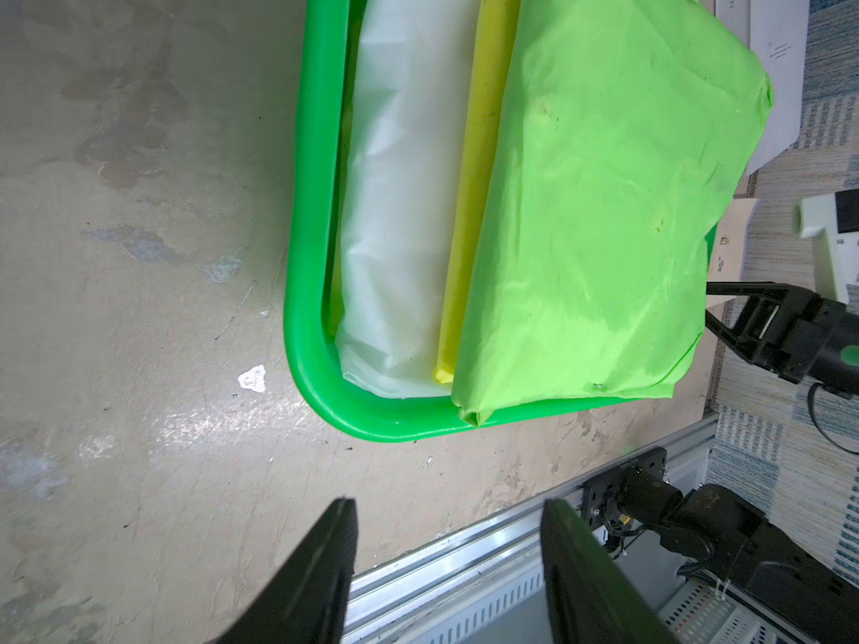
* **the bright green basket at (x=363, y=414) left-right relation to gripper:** Left
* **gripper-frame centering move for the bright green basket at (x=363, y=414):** 4.5 cm to the left, 2.9 cm down
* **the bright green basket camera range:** 17.1 cm
